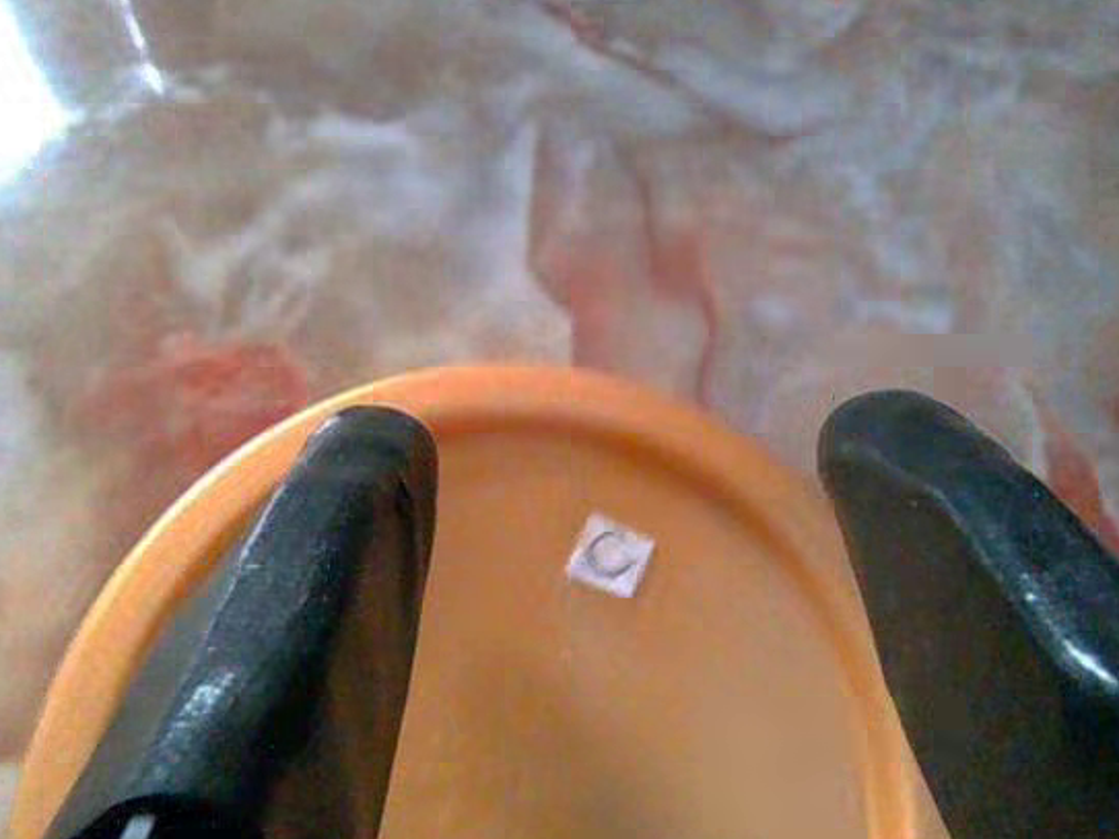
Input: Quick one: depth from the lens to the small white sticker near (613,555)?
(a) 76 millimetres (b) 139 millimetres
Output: (b) 139 millimetres
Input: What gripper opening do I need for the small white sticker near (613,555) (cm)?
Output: 1.2 centimetres
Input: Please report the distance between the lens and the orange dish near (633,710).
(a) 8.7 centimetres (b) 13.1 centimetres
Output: (b) 13.1 centimetres
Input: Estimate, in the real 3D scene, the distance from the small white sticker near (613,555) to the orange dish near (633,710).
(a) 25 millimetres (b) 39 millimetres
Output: (a) 25 millimetres
